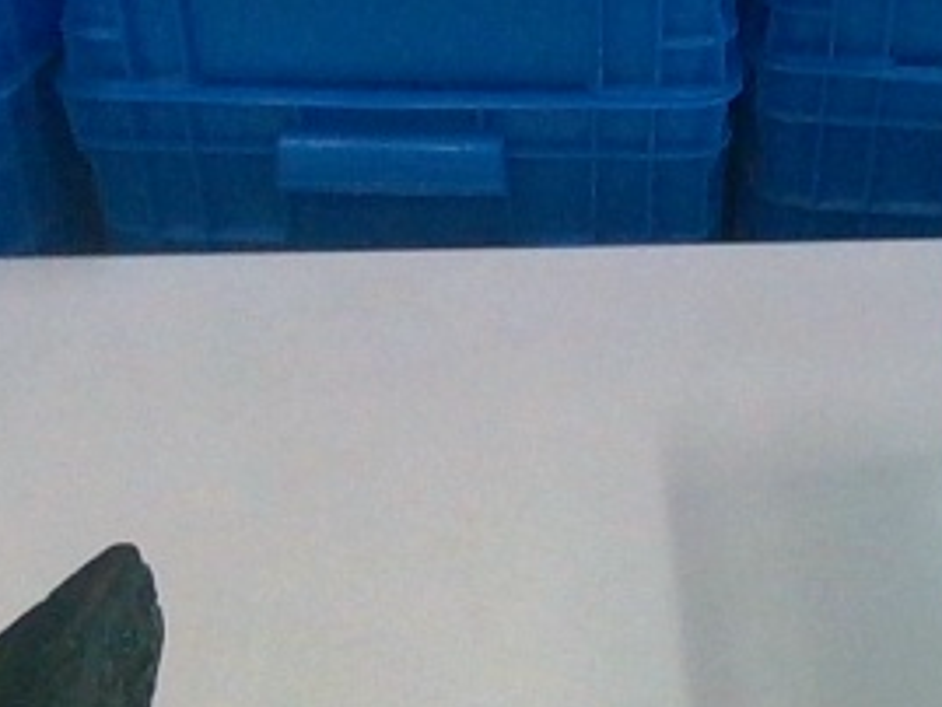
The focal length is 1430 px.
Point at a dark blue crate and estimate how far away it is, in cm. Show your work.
Pixel: (201, 173)
Opposite edges: (96, 169), (723, 169)
Size in the image = 723 − 96 = 627 px
Physical size ≈ 28.9 cm
Distance = focal length × physical size ÷ size in the image = 1430 × 28.9 ÷ 627 = 65.9 cm
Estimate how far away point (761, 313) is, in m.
0.57
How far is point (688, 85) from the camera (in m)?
0.64
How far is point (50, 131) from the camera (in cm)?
64.9
